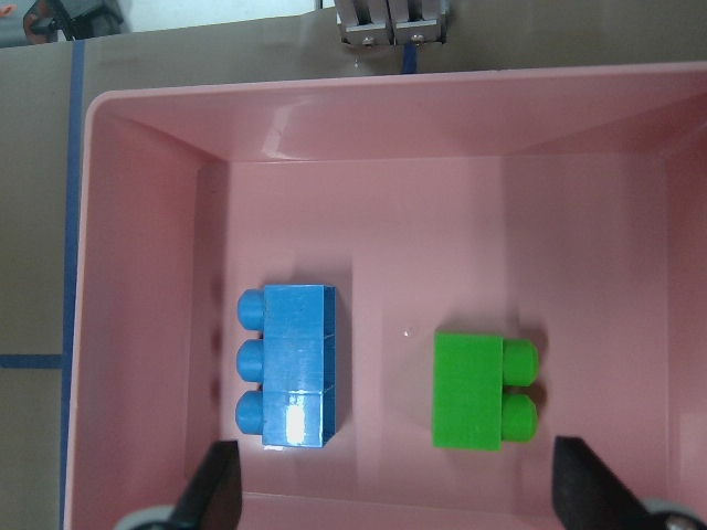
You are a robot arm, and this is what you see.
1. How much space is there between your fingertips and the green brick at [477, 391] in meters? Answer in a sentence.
The green brick at [477, 391] sits 0.139 metres from the gripper's fingertips.
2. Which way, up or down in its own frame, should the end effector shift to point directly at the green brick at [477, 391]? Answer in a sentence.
For pointing at the green brick at [477, 391], the required vertical shift in the tool frame is down.
